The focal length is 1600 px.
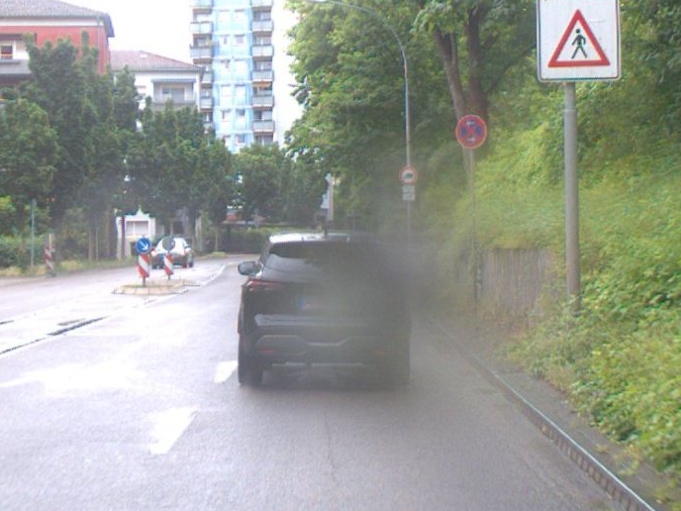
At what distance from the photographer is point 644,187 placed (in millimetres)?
18402

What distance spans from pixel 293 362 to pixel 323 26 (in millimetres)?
62174

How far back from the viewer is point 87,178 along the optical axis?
3123 inches

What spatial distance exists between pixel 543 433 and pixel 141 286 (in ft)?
104

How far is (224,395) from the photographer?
51.3 ft

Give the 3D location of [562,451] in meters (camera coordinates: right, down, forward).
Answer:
(1.65, 1.38, 11.91)

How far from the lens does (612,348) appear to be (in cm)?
1343

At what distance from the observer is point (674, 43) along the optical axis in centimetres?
1982

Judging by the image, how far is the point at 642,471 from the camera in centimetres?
906

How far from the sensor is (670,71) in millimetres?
19830

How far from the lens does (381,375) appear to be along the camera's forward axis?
1583cm

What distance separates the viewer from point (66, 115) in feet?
257

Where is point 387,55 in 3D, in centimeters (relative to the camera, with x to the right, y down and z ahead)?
(186, -747, 6253)

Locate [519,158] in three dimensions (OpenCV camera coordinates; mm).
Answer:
(3541, -1824, 31669)
